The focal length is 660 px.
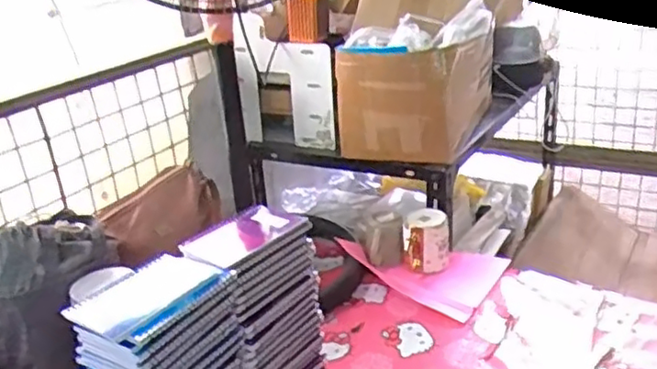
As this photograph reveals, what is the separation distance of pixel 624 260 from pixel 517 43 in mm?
631

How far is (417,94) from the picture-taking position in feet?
3.83

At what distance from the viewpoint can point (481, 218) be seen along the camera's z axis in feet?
4.72

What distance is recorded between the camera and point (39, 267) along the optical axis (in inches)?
35.94

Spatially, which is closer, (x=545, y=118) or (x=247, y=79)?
(x=247, y=79)

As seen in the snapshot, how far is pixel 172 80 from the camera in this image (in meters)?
1.33

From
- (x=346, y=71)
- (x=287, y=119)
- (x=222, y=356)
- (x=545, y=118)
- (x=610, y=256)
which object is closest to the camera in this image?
(x=222, y=356)

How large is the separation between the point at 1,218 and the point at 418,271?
699 millimetres

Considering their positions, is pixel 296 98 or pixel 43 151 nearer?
pixel 43 151

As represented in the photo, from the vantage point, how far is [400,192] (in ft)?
6.93

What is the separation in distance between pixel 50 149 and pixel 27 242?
22.9 centimetres

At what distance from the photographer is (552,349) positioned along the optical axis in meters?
0.95

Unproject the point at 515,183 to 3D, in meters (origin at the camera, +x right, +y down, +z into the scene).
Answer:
(0.477, -0.004, 1.695)

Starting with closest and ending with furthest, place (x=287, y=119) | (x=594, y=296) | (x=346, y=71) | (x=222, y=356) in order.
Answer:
(x=222, y=356) → (x=594, y=296) → (x=346, y=71) → (x=287, y=119)

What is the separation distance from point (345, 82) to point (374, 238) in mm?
295

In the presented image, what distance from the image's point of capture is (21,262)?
0.90 m

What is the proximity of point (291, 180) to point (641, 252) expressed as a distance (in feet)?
3.13

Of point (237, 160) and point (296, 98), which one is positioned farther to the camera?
point (296, 98)

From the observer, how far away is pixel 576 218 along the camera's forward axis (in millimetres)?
1833

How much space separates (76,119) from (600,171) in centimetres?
145.1

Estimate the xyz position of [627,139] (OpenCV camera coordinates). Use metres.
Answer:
(0.831, -0.124, 1.845)

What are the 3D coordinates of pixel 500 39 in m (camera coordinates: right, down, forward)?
(0.424, -0.356, 1.634)

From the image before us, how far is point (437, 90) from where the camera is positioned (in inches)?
45.69
